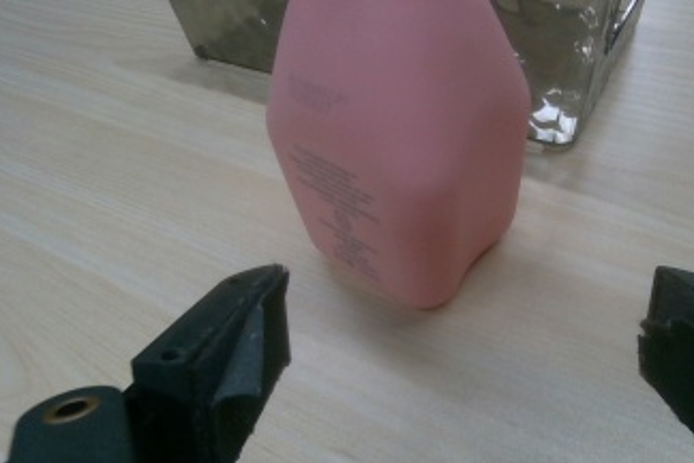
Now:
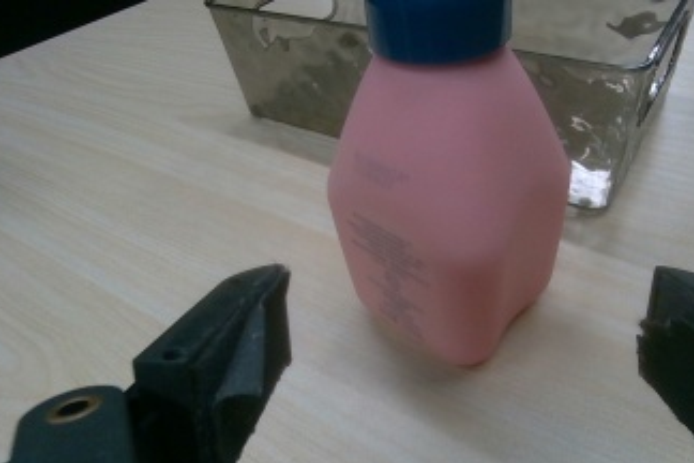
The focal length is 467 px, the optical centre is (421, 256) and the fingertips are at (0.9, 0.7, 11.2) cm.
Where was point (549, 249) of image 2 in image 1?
[510, 183]
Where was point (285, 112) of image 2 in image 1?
[233, 53]
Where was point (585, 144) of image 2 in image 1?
[551, 78]
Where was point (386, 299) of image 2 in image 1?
[339, 241]
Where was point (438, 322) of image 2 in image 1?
[393, 262]
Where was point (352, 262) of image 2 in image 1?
[301, 204]
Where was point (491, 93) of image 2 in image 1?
out of view
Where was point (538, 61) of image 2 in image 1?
out of view
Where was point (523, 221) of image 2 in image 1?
[479, 149]
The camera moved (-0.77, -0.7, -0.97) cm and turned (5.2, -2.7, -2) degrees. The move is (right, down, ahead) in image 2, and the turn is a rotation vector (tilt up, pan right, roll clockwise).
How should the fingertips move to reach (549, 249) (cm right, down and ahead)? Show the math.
Same point in image 1: (510, 183)
Lens distortion: small
Without the rotation = (510, 183) rotated by (-5.2, 2.7, 2) degrees = (534, 229)
Disparity in y = 229 - 249 = -20 px
Pixels from centre = 229 - 256 = -27 px
Depth = (focal length * move down - pixels from centre * move ahead) / disparity = (467 * (-0.7) - (-27) * (-0.97)) / (-20) = (-326.9 - 26.19) / (-20) = -353.09 / (-20) = 17.7 cm
Right of the camera = (x - centre x) * depth / focal length = (549 - 421) * 17.7 / 467 = 4.9 cm
Down from the camera = (y - centre y) * depth / focal length = (249 - 256) * 17.7 / 467 = -0.3 cm
From the fingertips = (right, down, depth) - fingertips = (4.9, -0.3, 17.7) - (0.9, 0.7, 11.2) = (4.0, -1.0, 6.5) cm
Between the fingers? no
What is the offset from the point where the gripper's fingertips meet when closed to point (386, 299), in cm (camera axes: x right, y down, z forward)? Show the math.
Same point in image 1: (339, 241)
Lens distortion: small
Without the rotation = (339, 241) rotated by (-5.2, 2.7, 2) degrees = (361, 281)
Disparity in x = 361 - 386 = -25 px
Pixels from centre = 361 - 421 = -60 px
Depth = (focal length * move right - pixels from centre * move ahead) / disparity = (467 * (-0.77) - (-60) * (-0.97)) / (-25) = (-359.59 - 58.2) / (-25) = -417.79 / (-25) = 16.7 cm
Right of the camera = (x - centre x) * depth / focal length = (386 - 421) * 16.7 / 467 = -1.3 cm
Down from the camera = (y - centre y) * depth / focal length = (299 - 256) * 16.7 / 467 = 1.5 cm
From the fingertips = (right, down, depth) - fingertips = (-1.3, 1.5, 16.7) - (0.9, 0.7, 11.2) = (-2.2, 0.8, 5.5) cm
Between the fingers? no
